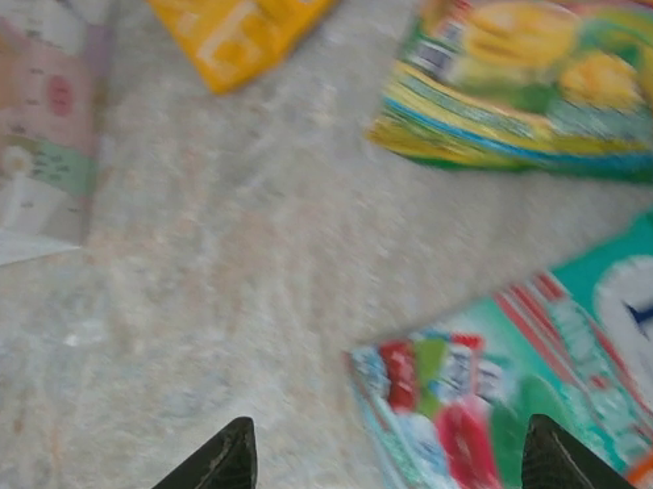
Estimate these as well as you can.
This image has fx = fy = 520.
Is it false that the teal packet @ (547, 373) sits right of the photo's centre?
no
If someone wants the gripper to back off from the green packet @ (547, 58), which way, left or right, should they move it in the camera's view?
left
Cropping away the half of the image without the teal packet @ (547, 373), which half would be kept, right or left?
right
